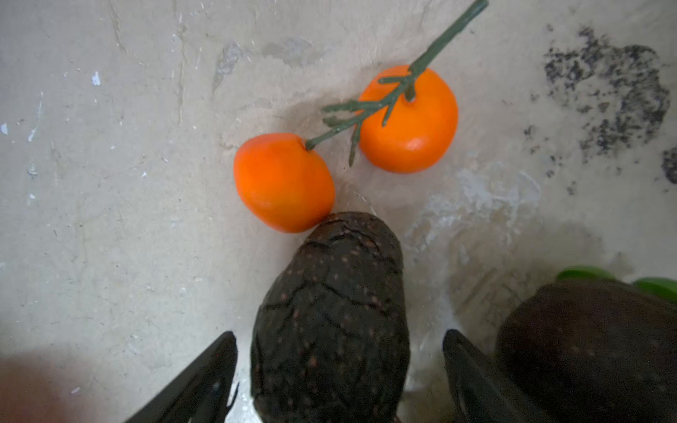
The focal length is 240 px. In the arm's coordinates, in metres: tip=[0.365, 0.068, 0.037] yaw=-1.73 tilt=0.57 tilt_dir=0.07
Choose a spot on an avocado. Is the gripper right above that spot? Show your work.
Avocado: pixel (329, 314)
Where the gripper would land: (335, 346)
Gap right in the picture ~ 0.003 m
Gap up in the picture ~ 0.020 m
Picture right, in the arm's axes = (cos(yaw), sin(yaw)) = (cos(-1.73), sin(-1.73)) = (-0.159, -0.987)
Picture up, in the arm's axes = (-sin(yaw), cos(yaw)) = (0.987, -0.159)
Move = gap right * picture right + gap up * picture up = 0.003 * (-0.159, -0.987) + 0.020 * (0.987, -0.159) = (0.019, -0.006) m
New position = tip + move = (0.365, 0.068) + (0.019, -0.006) = (0.384, 0.062) m
Distance to move = sqrt(0.019**2 + (-0.006)**2) = 0.01992 m
Lined up (within 0.02 m)? 0.01992 < 0.02, so yes
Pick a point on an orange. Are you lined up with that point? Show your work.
Orange: pixel (284, 181)
Where the gripper would land: (335, 346)
Gap right in the picture ~ -0.016 m
Gap up in the picture ~ 0.059 m
Picture right, in the arm's axes = (cos(yaw), sin(yaw)) = (cos(-1.73), sin(-1.73)) = (-0.159, -0.987)
Picture up, in the arm's axes = (-sin(yaw), cos(yaw)) = (0.987, -0.159)
Move = gap right * picture right + gap up * picture up = -0.016 * (-0.159, -0.987) + 0.059 * (0.987, -0.159) = (0.061, 0.006) m
New position = tip + move = (0.365, 0.068) + (0.061, 0.006) = (0.426, 0.074) m
Distance to move = sqrt(0.061**2 + 0.006**2) = 0.061 m
Lined up (within 0.02 m)? 0.061 >= 0.02, so no
